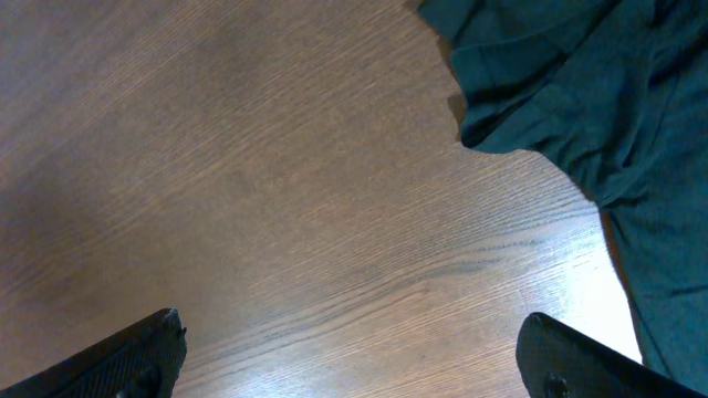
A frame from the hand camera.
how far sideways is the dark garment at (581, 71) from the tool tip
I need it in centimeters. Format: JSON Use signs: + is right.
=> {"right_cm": 15.4}
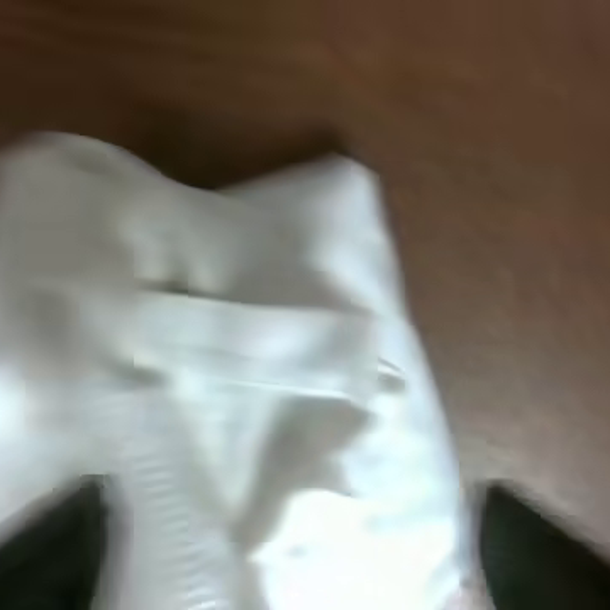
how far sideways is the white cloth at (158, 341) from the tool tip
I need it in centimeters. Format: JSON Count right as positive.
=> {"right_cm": -3.4}
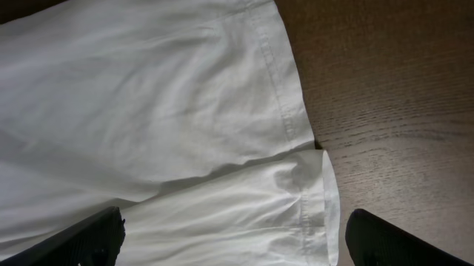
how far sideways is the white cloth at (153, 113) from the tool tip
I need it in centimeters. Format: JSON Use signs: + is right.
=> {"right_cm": -6.9}
